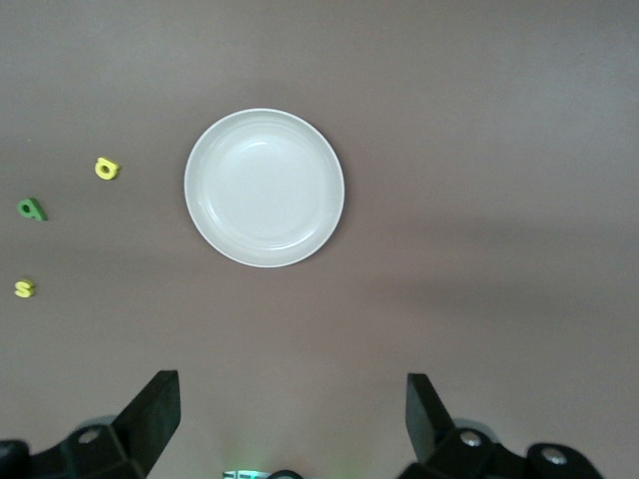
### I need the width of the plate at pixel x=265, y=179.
19.8 cm

